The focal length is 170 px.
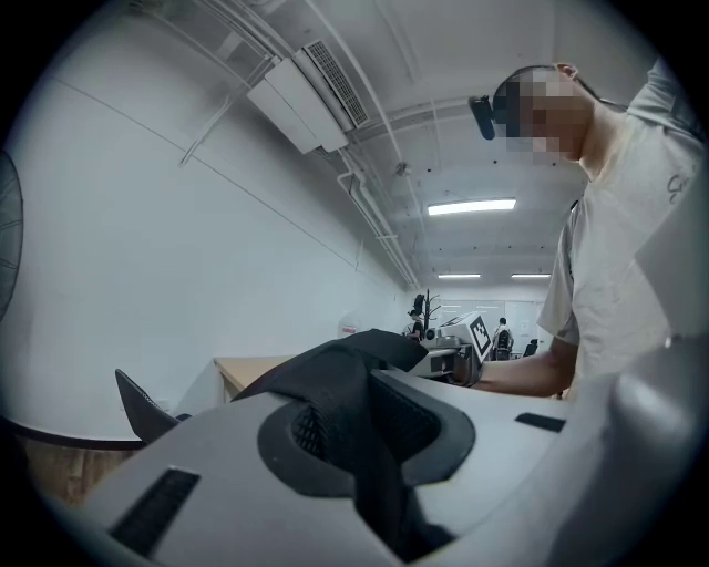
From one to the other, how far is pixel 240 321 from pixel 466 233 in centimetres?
464.1

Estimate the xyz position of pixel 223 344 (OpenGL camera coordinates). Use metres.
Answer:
(-1.033, -0.462, -1.055)

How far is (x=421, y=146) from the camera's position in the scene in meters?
1.86

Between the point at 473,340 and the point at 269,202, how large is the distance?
181.6 cm

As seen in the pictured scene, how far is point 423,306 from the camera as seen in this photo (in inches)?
86.85

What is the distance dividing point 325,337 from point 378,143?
2785 millimetres

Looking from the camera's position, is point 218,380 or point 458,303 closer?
point 218,380

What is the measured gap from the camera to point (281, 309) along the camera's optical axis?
1.58 metres

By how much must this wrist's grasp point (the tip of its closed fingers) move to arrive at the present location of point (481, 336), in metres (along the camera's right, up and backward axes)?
(0.192, -0.028, -0.116)

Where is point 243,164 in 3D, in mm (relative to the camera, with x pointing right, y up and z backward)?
(-1011, 1084, -1128)

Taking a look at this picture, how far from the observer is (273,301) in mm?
1489

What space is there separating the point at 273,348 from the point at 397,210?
131.38 inches

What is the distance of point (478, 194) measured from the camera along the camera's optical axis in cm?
236.6

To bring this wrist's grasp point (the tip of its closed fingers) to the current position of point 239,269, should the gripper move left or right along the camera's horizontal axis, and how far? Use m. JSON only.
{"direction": "left", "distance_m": 0.962}

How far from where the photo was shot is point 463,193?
2448 mm

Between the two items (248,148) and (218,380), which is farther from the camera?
(248,148)

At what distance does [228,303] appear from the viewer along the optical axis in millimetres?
1120

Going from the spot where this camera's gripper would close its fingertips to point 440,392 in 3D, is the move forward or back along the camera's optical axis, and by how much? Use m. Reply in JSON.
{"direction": "back", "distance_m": 0.040}

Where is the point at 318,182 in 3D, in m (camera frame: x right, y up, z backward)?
(-0.514, 1.403, -2.023)

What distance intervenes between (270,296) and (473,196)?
3526 millimetres

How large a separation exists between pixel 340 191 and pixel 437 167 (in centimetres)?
156.8

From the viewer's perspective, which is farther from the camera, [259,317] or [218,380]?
[259,317]

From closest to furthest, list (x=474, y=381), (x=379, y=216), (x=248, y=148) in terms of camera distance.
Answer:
(x=474, y=381)
(x=248, y=148)
(x=379, y=216)

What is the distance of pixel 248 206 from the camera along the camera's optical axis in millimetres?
1238

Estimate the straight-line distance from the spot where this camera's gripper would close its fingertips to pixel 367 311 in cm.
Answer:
318.0

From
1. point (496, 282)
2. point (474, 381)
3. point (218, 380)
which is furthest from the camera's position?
point (496, 282)

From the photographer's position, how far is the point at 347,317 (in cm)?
258.9
